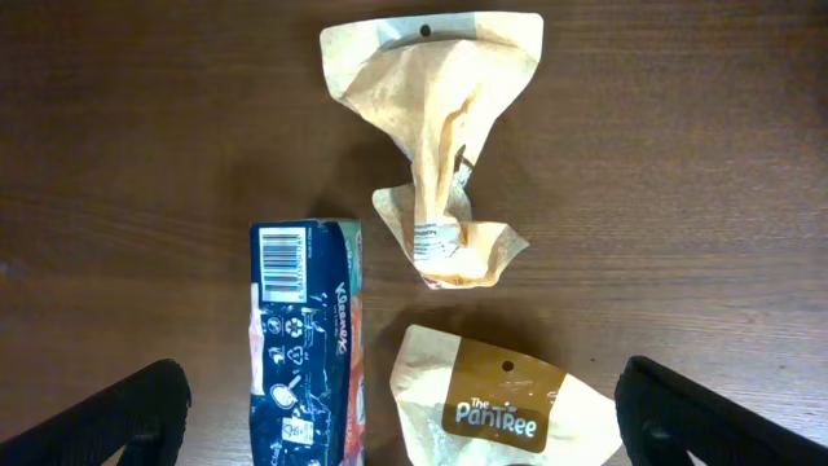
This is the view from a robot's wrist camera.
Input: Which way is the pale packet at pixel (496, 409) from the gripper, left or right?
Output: Right for the pale packet at pixel (496, 409).
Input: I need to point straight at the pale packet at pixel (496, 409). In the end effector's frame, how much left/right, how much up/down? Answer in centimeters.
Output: You'd move 5.4 centimeters right and 15.5 centimeters down.
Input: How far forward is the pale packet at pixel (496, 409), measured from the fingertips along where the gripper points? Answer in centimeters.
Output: About 12.8 centimeters, forward only.
